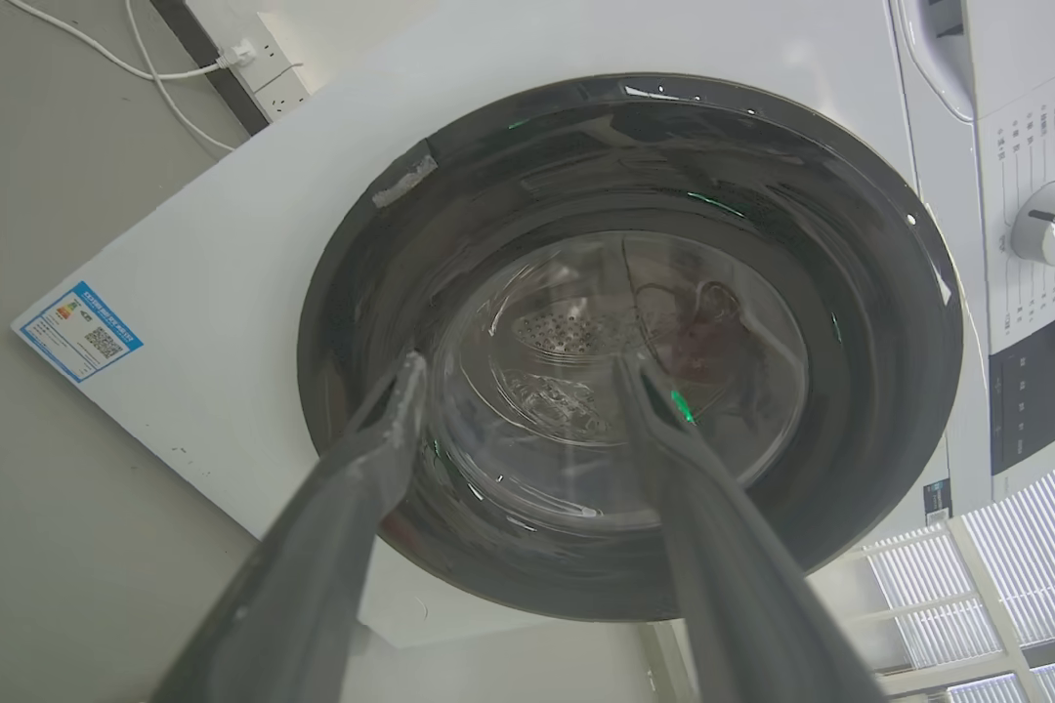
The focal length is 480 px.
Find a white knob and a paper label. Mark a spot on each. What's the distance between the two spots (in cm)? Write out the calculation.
White knob: at (1041, 242), depth ≈ 32.0 cm
Paper label: at (77, 330), depth ≈ 41.8 cm
Difference in the image plane ≈ 77.8 cm
Depth difference = 41.8 - 32.0 = 9.8 cm
Total distance = √(difference in the image plane² + depth difference²) = √(77.8² + 9.8²) = 78.4 cm
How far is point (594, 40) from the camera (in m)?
0.272
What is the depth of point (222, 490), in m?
0.524
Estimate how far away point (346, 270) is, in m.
0.327
